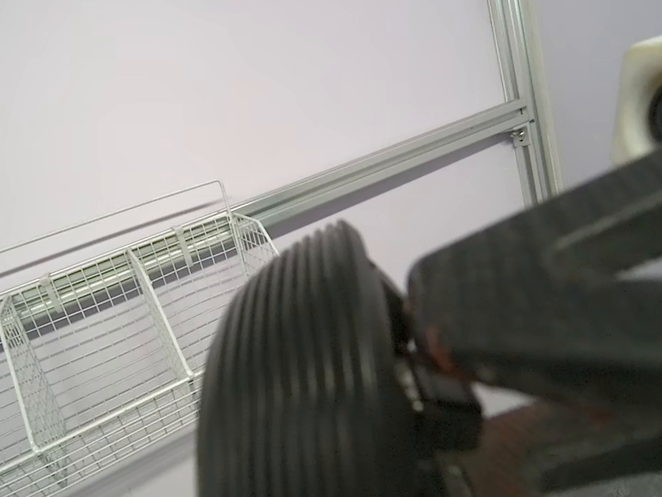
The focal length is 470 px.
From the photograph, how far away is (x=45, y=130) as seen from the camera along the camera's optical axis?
0.429 m

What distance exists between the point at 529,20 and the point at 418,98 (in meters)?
0.195

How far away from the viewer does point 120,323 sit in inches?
18.57

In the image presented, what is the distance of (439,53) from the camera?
2.110 feet

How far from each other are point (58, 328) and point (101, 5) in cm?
29.3

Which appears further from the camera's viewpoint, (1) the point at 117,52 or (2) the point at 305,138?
(2) the point at 305,138

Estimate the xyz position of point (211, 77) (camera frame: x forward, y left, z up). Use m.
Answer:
(0.501, 0.127, 0.167)

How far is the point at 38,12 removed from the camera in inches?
16.66

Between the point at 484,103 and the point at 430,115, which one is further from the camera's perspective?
the point at 484,103

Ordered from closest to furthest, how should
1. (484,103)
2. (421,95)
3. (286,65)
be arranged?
(286,65)
(421,95)
(484,103)

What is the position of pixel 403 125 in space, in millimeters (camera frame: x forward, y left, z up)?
(621, -91, 145)

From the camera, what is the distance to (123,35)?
458 mm

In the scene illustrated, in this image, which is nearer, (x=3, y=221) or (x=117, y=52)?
(x=3, y=221)

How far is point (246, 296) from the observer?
0.216ft

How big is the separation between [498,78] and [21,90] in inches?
23.28

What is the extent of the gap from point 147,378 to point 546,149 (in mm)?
605

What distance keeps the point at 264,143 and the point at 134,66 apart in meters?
0.149

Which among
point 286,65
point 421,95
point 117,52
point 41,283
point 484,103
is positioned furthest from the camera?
point 484,103

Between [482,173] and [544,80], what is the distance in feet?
0.470

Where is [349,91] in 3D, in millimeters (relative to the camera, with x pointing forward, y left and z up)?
(580, -21, 175)

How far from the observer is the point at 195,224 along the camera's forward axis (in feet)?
1.554

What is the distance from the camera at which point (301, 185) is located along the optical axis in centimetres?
53.1

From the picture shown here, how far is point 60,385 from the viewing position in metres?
0.448
